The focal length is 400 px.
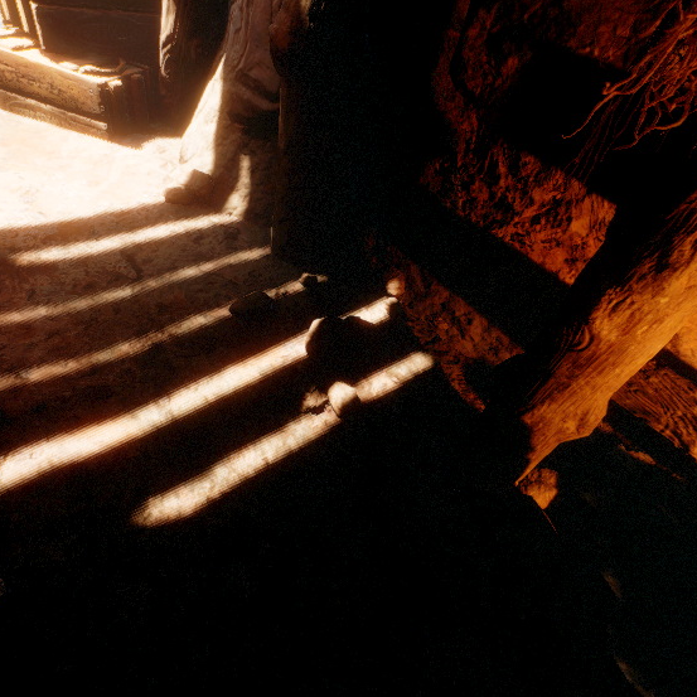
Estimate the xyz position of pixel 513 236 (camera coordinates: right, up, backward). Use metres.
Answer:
(0.92, 0.62, -2.16)

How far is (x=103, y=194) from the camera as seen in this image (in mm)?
2904

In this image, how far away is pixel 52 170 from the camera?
9.73 feet

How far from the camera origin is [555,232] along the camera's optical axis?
6.60 ft

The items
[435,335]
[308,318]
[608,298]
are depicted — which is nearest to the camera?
[608,298]

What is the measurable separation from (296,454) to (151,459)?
62cm

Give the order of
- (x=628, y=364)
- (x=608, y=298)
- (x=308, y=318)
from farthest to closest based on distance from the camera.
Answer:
(x=308, y=318) → (x=628, y=364) → (x=608, y=298)

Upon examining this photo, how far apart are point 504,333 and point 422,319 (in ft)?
1.90

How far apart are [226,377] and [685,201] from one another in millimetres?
2000

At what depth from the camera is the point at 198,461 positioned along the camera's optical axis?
186 centimetres

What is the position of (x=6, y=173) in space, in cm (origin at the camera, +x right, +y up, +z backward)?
(-235, 121, -287)

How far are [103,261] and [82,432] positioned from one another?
119 centimetres

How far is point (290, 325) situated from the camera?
8.23 ft

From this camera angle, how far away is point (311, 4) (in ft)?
6.03

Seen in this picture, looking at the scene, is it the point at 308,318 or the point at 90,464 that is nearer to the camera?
the point at 90,464

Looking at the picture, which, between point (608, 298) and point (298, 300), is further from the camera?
point (298, 300)

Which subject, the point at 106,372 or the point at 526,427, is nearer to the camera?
the point at 526,427

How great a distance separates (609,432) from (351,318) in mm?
1789

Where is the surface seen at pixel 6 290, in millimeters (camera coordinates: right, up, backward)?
(-1782, 308, -2200)

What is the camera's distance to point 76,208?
9.06ft

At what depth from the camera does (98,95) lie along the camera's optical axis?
10.2 feet

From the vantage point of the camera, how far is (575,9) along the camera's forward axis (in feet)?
5.05

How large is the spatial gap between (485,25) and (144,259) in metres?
2.31
